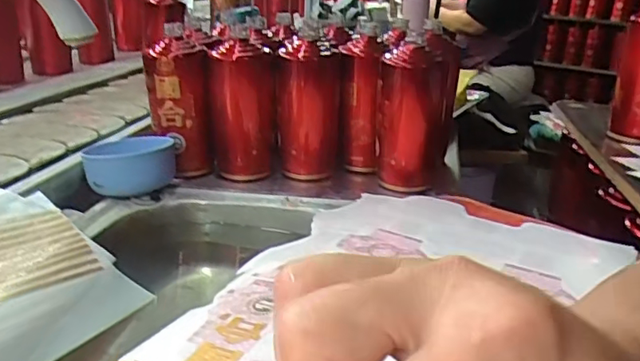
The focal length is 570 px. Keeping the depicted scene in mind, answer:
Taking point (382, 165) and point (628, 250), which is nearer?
point (628, 250)

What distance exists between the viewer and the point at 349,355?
0.448 ft

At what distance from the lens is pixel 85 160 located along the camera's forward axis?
2.079 ft

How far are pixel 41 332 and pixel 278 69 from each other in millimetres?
388

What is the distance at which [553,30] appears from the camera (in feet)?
8.391

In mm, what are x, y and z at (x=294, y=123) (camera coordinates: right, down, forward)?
(-33, -75, 746)

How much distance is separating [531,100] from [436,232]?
206.9 cm

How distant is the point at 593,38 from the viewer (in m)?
2.414

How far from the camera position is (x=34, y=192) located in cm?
58.0

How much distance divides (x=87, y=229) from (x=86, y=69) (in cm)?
59.5

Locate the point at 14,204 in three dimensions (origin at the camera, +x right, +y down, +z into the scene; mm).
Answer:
(-290, 22, 541)

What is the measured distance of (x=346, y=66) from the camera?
71.2 centimetres

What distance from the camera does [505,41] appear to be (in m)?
2.196

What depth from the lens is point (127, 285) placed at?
56.5 centimetres

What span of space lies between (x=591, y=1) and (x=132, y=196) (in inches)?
96.04

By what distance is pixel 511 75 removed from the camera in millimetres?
2243

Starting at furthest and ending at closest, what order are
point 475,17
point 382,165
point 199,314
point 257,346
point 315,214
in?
point 475,17 → point 382,165 → point 315,214 → point 199,314 → point 257,346

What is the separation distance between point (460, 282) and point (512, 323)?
0.061ft

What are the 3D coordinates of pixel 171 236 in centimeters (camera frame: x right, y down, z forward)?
(-17.9, 6.8, 68.3)

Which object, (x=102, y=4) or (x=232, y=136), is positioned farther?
(x=102, y=4)

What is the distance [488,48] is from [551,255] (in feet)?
5.875

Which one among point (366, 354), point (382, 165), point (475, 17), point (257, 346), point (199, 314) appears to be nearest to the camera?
point (366, 354)
